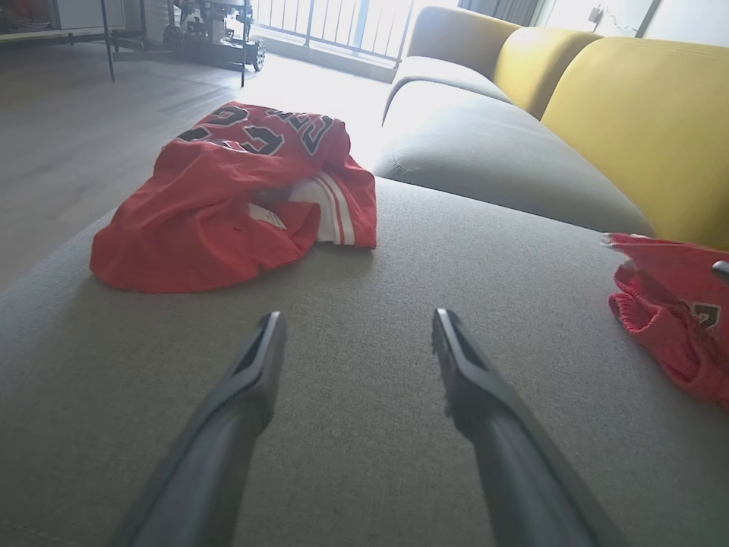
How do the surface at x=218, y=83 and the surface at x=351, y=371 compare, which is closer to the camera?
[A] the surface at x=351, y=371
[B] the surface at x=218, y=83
[A]
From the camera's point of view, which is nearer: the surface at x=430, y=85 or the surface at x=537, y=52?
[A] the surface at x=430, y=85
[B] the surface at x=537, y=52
[A]
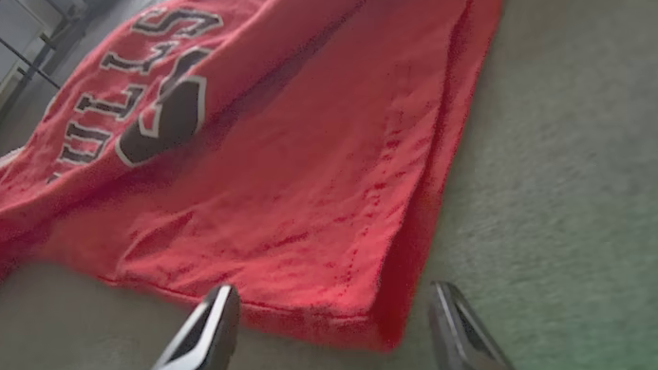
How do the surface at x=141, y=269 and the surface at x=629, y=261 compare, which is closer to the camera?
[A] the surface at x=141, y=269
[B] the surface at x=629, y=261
[B]
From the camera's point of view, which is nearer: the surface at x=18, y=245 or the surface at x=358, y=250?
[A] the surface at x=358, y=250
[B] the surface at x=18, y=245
[A]
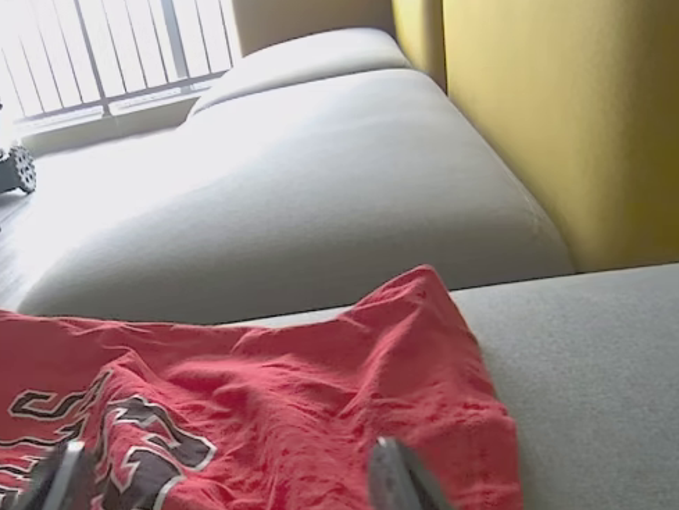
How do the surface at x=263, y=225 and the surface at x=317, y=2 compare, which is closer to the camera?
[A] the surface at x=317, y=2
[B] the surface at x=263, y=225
[B]
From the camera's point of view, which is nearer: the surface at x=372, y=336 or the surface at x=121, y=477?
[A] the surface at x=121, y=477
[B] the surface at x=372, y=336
[A]
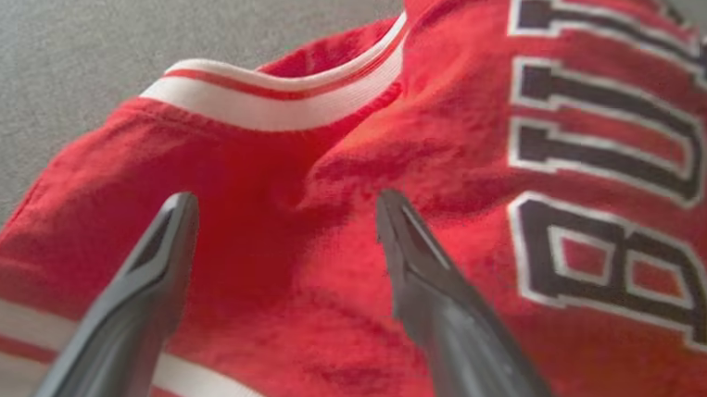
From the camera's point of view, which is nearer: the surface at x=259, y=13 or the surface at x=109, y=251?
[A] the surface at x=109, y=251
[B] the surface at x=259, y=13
[A]
